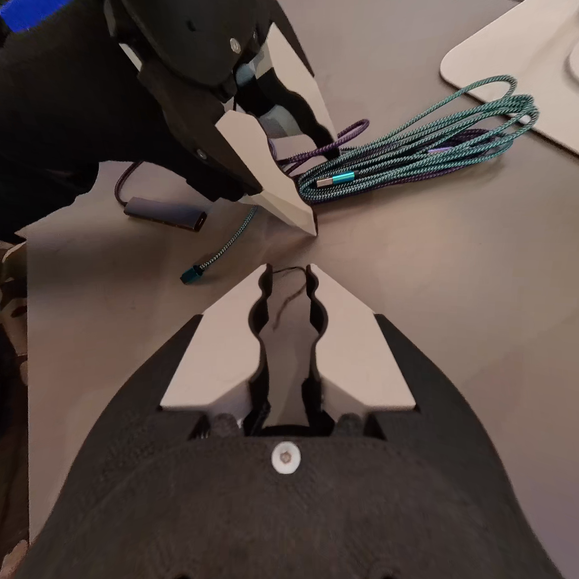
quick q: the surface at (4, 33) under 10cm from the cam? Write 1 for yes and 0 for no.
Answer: 0
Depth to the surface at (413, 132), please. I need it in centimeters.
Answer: 18.1cm.
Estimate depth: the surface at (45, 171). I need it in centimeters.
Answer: 17.9cm.
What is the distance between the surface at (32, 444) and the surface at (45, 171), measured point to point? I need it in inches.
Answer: 8.7in.
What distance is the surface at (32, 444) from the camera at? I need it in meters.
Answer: 0.205m.
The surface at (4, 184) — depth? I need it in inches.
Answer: 7.0in.
